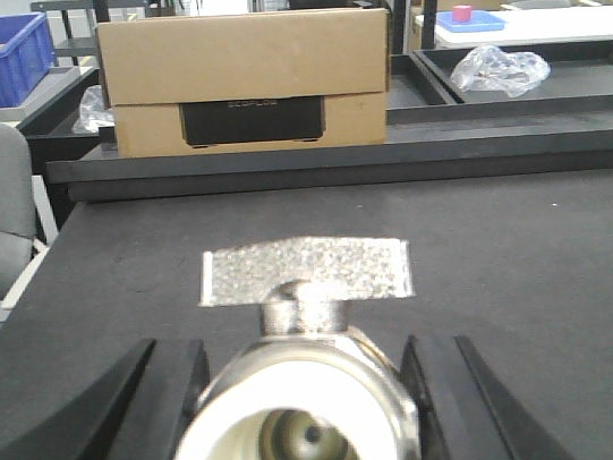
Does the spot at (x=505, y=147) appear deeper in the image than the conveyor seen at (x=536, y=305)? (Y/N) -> Y
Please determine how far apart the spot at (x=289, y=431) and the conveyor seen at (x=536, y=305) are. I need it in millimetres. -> 670 millimetres
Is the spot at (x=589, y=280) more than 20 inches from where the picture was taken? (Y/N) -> Y
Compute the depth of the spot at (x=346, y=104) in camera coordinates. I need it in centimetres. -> 97.2 centimetres
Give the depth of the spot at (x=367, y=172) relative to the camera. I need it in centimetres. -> 100.8 centimetres
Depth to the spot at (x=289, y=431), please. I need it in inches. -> 4.5 inches
